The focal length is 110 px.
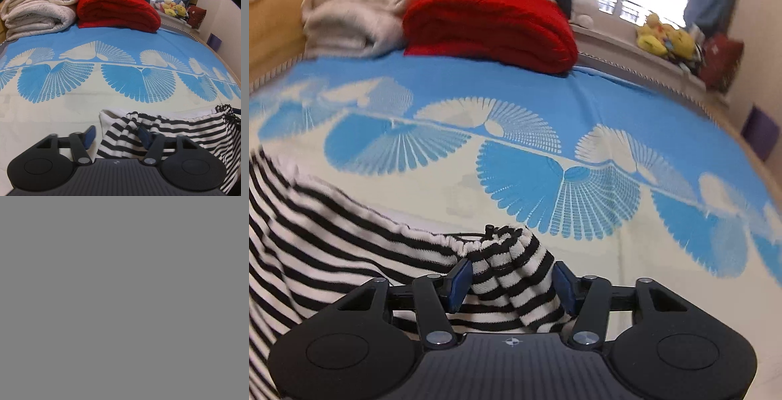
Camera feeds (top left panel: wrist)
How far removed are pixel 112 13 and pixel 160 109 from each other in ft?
2.039

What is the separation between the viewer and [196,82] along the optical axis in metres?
0.401

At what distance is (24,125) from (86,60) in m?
0.269

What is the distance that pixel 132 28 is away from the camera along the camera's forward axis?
652 mm

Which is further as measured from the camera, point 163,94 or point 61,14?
point 61,14

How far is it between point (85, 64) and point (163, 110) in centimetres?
26.7

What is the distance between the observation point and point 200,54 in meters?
0.678

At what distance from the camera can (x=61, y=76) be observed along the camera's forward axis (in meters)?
0.289

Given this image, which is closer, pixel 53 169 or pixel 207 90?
pixel 53 169

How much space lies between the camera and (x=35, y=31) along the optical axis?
0.453m

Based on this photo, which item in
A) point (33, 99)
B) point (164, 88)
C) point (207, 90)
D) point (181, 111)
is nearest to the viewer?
point (33, 99)

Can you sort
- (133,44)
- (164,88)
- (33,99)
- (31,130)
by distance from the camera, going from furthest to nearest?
(133,44) → (164,88) → (33,99) → (31,130)

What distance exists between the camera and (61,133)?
0.199 m

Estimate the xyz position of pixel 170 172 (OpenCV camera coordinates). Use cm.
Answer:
(2.8, 3.9, 4.7)

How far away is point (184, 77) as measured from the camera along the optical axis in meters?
0.403

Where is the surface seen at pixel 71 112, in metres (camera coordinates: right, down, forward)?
(-0.104, 0.025, 0.232)

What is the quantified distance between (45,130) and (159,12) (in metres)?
1.463

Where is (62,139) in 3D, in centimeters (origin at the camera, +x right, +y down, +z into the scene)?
(-4.9, 3.3, 8.5)

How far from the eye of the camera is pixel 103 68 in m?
0.337

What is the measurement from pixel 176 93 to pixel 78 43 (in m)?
0.438

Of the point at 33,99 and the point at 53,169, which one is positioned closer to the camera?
the point at 53,169

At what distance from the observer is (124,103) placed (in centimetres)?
27.1

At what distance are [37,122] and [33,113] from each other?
0.029 m
